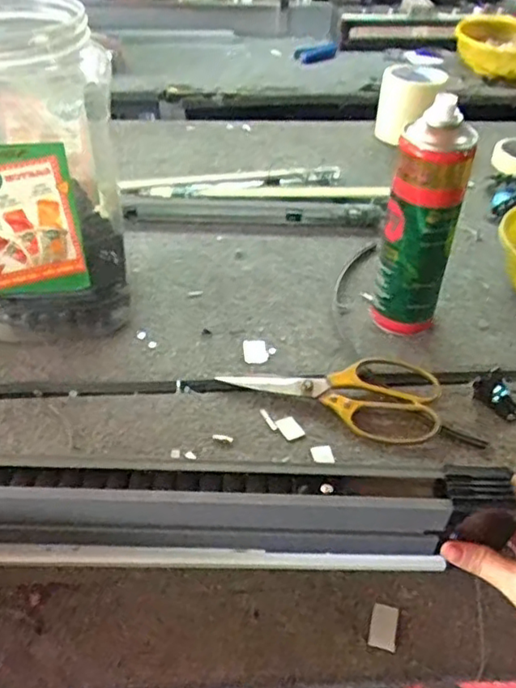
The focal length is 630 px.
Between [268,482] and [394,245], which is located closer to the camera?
[268,482]

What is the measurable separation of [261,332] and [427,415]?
186mm

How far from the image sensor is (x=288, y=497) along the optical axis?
40.0 cm

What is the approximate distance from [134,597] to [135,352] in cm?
24.8

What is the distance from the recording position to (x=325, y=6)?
1740 millimetres

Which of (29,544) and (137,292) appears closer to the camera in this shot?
(29,544)

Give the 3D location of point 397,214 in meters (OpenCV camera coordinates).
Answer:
(0.125, -0.116, 0.569)

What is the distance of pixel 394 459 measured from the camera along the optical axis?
1.711 ft

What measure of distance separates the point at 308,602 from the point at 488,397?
9.98 inches

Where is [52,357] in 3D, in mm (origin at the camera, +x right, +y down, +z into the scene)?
(-198, 14, 605)

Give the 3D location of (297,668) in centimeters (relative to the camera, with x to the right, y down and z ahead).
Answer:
(2.6, 20.9, 40.1)

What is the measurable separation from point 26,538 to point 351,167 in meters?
0.706

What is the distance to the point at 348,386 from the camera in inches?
22.20

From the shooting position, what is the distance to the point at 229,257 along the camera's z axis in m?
0.744

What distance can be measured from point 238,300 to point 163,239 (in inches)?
5.89

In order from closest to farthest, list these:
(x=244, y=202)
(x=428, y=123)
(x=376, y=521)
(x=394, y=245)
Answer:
(x=376, y=521)
(x=428, y=123)
(x=394, y=245)
(x=244, y=202)

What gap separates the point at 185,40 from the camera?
5.887ft

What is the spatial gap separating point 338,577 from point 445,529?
84mm

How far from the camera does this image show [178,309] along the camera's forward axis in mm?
658

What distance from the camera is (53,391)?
57.9 cm

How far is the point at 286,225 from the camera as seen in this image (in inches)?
30.95

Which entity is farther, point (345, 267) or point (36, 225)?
point (345, 267)

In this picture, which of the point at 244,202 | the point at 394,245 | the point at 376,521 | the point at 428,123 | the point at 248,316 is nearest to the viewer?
the point at 376,521
